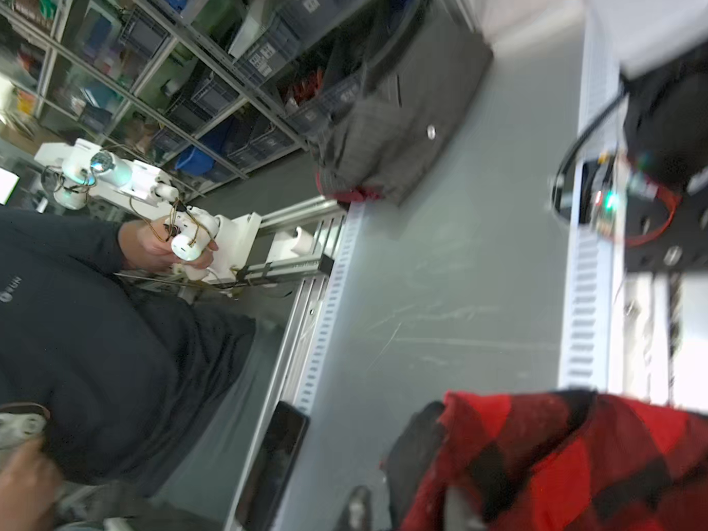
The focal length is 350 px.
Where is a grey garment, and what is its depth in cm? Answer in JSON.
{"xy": [379, 149], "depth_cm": 51.1}
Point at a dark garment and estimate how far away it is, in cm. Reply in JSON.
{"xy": [37, 329], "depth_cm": 62.6}
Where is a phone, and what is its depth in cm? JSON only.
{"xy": [269, 473], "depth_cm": 48.6}
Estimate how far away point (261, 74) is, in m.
2.070
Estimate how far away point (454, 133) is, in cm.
51.4
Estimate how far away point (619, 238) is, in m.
0.316
